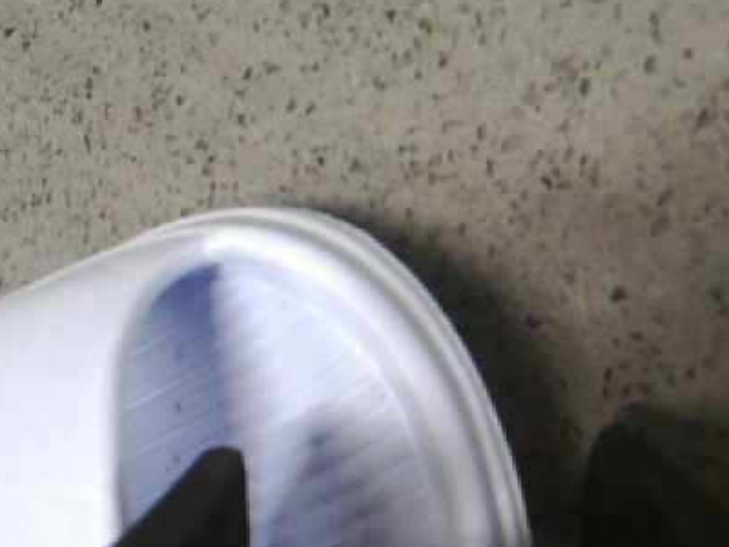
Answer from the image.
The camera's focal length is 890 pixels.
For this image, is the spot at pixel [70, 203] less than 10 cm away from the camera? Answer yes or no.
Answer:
no
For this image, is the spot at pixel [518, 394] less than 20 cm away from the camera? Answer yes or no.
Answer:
yes
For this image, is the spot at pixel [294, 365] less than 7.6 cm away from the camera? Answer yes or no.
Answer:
no
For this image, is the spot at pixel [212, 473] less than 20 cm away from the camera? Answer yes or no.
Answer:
yes
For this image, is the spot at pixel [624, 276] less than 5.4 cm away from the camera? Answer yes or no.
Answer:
no
